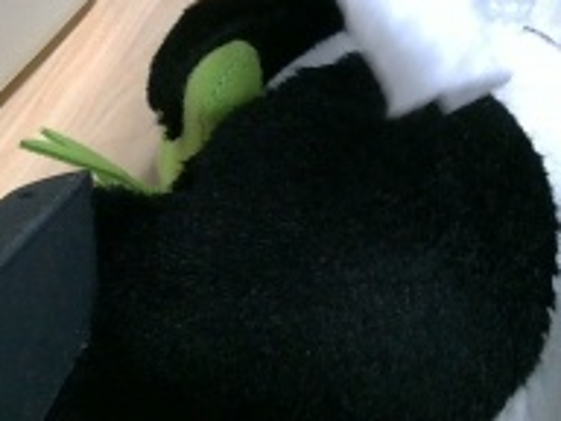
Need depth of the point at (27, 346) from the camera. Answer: Roughly 3.0in.
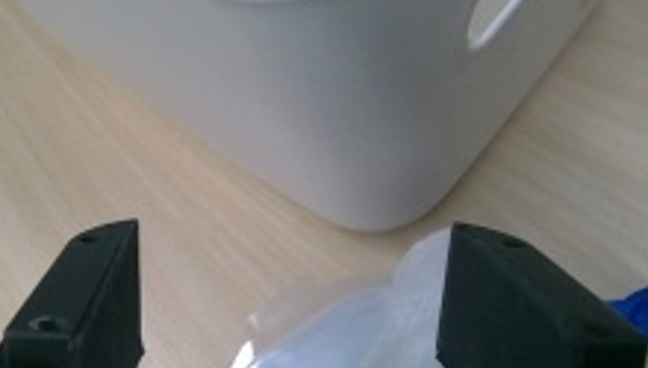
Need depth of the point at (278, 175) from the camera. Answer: Roughly 9.6in.
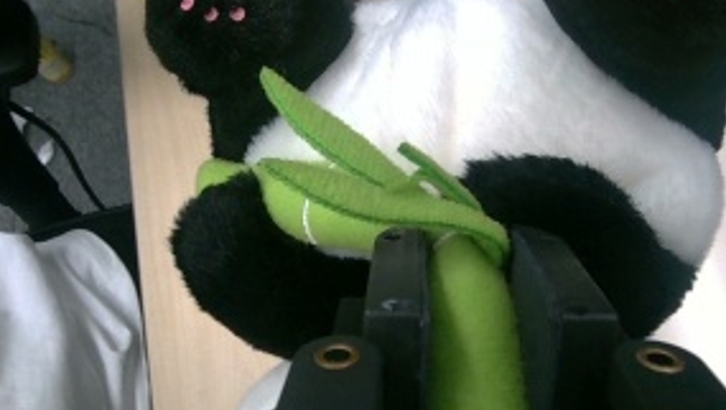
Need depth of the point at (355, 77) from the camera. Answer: Roughly 5.8in.
